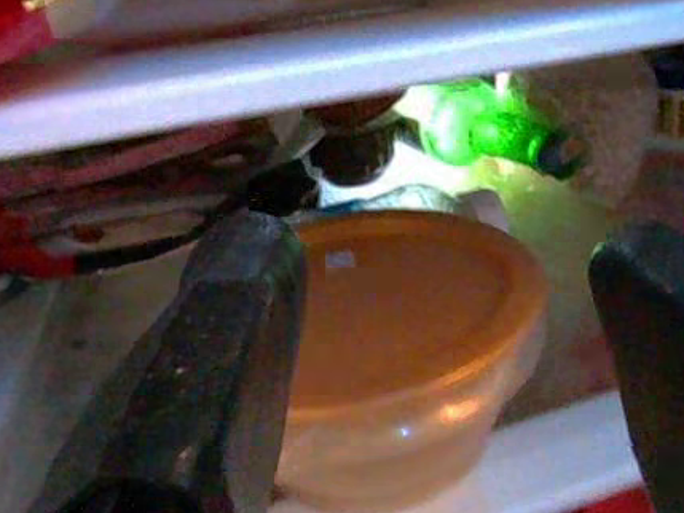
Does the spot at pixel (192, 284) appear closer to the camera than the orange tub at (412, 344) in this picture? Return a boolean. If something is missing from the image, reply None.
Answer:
true
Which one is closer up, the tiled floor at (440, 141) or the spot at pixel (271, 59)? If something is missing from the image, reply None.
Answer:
None
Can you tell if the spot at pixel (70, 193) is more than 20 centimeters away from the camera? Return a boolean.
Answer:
true
